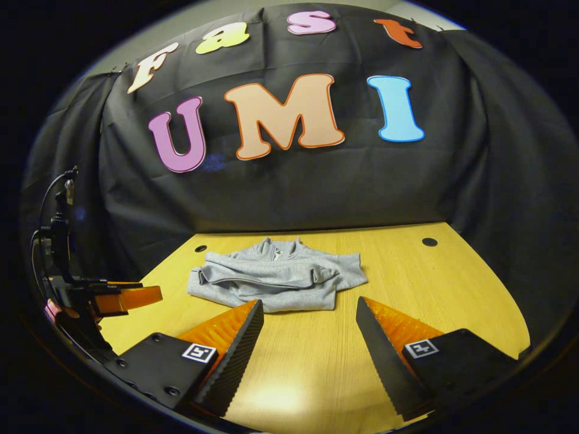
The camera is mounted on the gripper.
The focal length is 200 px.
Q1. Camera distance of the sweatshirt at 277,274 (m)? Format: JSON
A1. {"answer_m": 0.488}

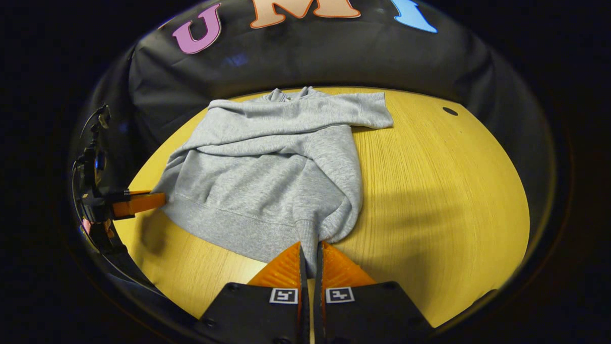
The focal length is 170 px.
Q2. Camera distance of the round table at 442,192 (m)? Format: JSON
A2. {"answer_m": 0.172}

